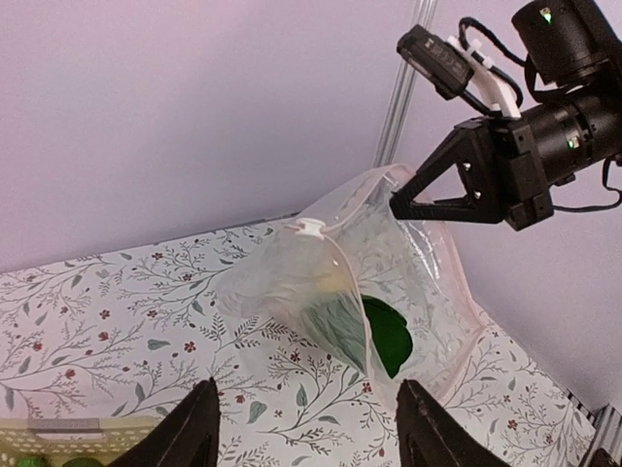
Which is at less depth: the surface at (532,308) or the surface at (162,87)?
a: the surface at (532,308)
b: the surface at (162,87)

b

So which is further, the surface at (200,139) or the surface at (256,196)?
a: the surface at (200,139)
b: the surface at (256,196)

b

How much is the distance from the surface at (32,209) to the surface at (256,196)?
a: 418mm
b: 905mm
c: 1960mm
d: 193mm

a

How far away does the surface at (562,349) sit from the point where this was shot?
a: 475mm
b: 226mm

a

